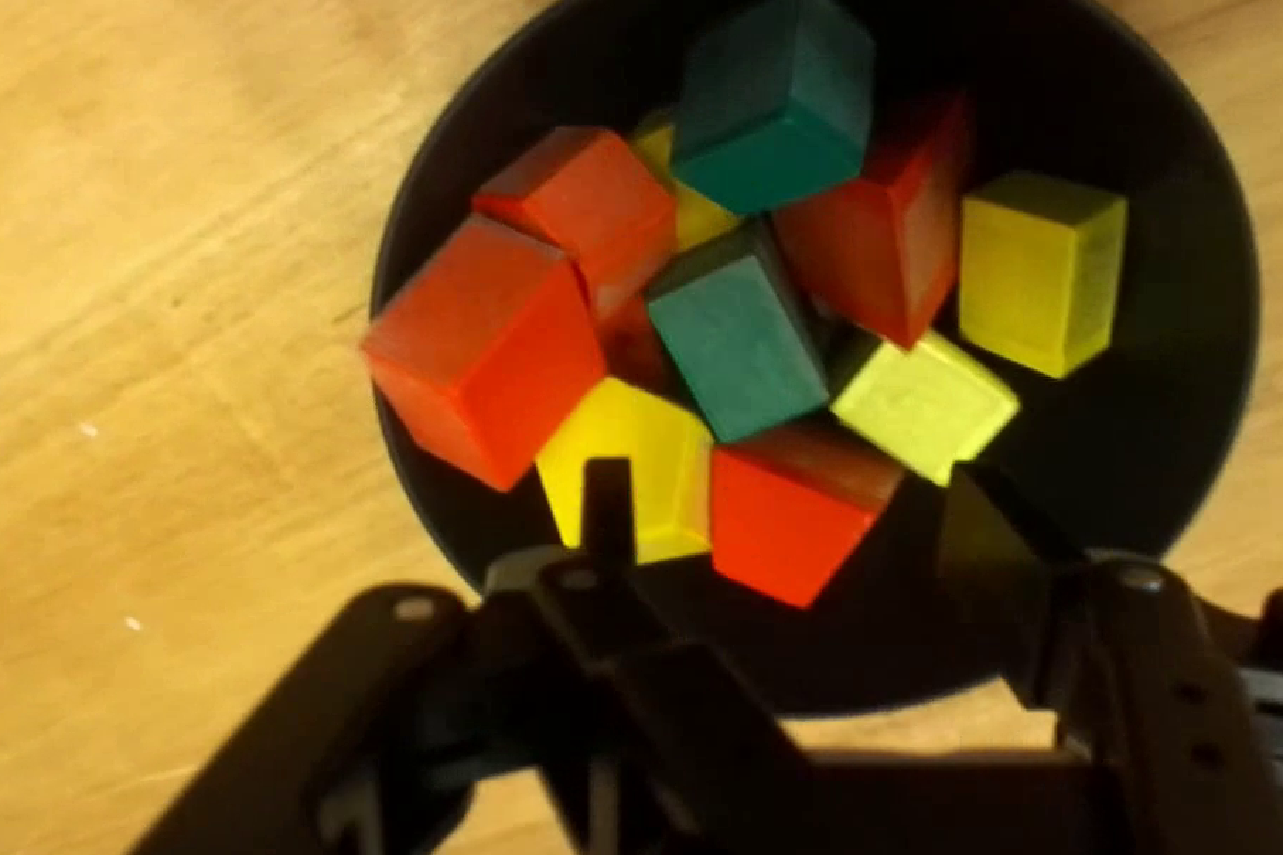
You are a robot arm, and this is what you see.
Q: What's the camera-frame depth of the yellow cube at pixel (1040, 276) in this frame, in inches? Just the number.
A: 8.4
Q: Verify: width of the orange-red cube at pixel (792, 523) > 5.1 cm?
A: no
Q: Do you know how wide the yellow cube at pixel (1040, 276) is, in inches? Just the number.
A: 1.3
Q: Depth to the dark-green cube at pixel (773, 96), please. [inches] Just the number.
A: 7.4
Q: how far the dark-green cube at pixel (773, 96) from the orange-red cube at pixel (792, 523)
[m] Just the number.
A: 0.097
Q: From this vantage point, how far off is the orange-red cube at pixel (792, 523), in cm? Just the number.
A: 23.9
